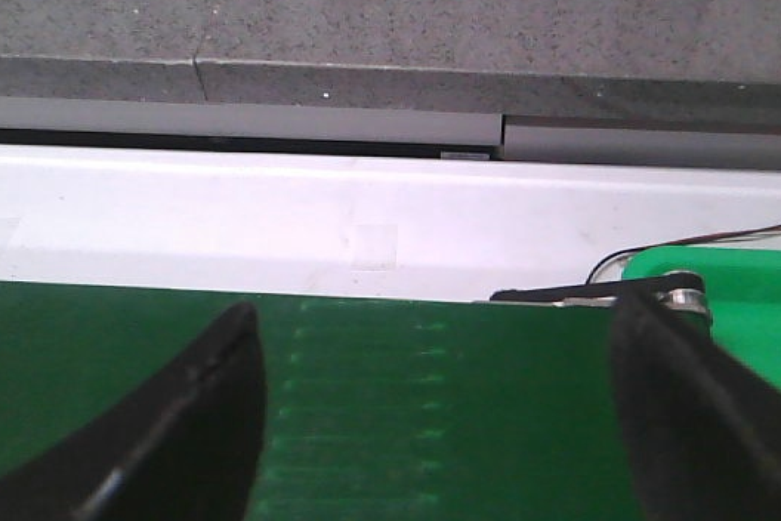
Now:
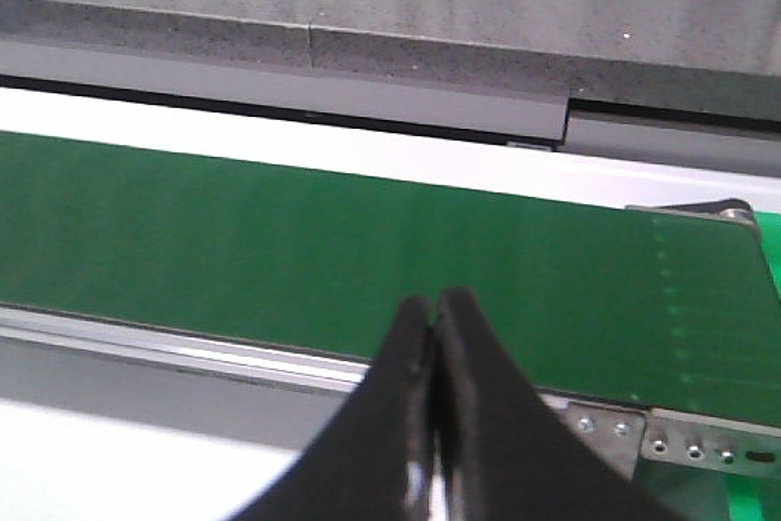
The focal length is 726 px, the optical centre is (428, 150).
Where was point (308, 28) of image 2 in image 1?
[193, 63]
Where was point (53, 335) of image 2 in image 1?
out of view
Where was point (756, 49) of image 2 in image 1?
[709, 39]
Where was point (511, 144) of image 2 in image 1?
[444, 155]
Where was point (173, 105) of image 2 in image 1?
[63, 144]
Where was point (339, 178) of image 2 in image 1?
[241, 302]
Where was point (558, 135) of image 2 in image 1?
[496, 143]
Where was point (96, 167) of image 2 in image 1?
out of view
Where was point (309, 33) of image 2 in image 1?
[196, 68]
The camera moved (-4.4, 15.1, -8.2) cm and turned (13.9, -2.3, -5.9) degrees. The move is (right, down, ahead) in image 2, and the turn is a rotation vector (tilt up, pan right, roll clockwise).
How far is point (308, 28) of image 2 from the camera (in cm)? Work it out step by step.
In image 1: (193, 63)
Lens distortion: small
With the camera's turn undone = (193, 63) rotated by (-13.9, 2.3, 5.9) degrees = (227, 218)
Shift in y = 218 − 28 = 190 px
Pixels from centre = 218 − 150 = 68 px
Depth = (focal length × move down − pixels from centre × move ahead) / shift = (726 × 15.1 − 68 × (-8.2)) / 190 = (10962.6 − (-557.6)) / 190 = 11520.2 / 190 = 60.6 cm
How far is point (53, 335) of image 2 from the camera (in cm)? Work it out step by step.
In image 1: out of view, so can't triangulate
Depth by eye ≈ 36.1 cm
